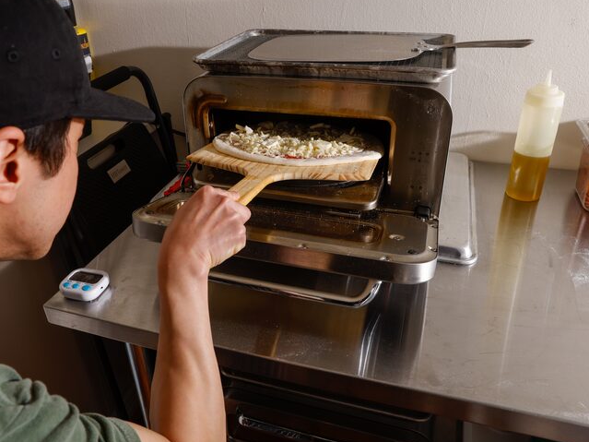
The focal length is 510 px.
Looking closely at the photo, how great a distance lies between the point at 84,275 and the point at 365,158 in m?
0.59

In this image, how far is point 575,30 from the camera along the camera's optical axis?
1.23 meters

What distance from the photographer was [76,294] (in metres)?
0.94

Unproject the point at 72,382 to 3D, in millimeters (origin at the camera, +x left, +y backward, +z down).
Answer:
(664, -1502, 482)

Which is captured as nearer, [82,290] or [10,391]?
[10,391]

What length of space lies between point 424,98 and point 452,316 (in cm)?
38

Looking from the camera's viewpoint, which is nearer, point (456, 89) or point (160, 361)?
point (160, 361)

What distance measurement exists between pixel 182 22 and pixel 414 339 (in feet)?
3.59

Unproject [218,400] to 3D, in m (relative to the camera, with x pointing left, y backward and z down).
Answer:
(0.11, -0.76, 0.26)

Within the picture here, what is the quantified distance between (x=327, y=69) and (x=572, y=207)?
74 cm

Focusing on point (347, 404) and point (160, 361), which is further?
point (347, 404)

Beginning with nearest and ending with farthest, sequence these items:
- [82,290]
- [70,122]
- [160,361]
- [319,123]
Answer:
[70,122], [160,361], [82,290], [319,123]

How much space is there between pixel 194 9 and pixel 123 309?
0.91 m

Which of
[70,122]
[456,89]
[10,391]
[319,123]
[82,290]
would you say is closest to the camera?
[10,391]

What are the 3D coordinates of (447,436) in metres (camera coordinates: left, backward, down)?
(-0.36, -1.23, 0.50)

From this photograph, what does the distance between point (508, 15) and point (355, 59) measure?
529mm

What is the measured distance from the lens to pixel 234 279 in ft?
3.22

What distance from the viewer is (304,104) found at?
3.16 ft

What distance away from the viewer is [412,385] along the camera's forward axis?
0.78 metres

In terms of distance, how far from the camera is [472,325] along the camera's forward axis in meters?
0.90

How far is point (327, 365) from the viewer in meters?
0.82

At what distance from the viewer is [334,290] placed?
974mm

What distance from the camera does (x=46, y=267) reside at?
1.36 m
